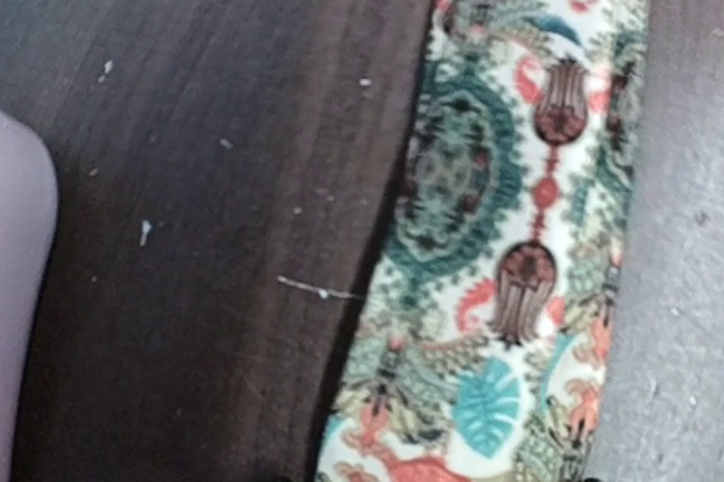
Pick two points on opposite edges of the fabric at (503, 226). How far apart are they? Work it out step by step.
Real size ≈ 4.5 cm
Endpoints: (397, 200), (621, 256)
Apparent size = √((621 − 397)² + (256 − 200)²) = 231 px
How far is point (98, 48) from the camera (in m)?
0.115
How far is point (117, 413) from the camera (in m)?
0.100
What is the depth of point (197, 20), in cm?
11.5
